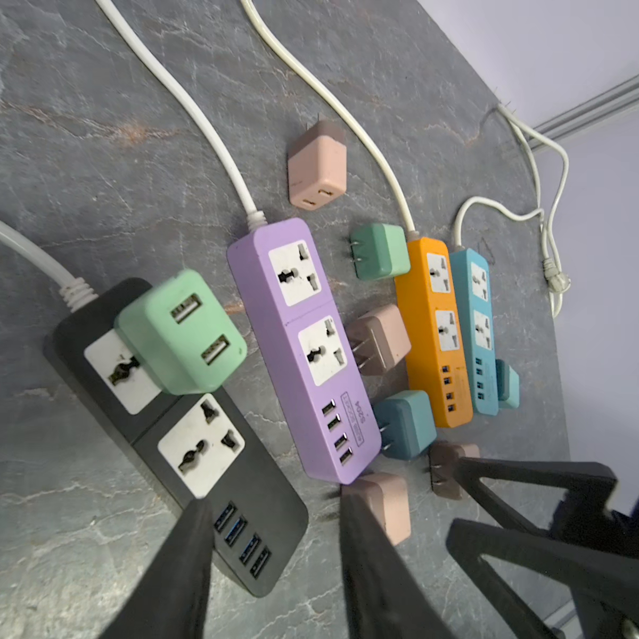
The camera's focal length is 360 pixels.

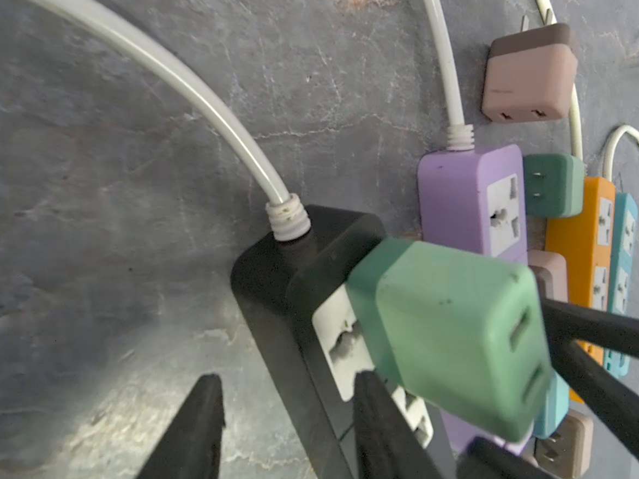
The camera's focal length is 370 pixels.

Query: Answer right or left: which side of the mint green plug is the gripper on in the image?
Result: Left
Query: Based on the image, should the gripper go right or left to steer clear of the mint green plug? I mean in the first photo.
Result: Right
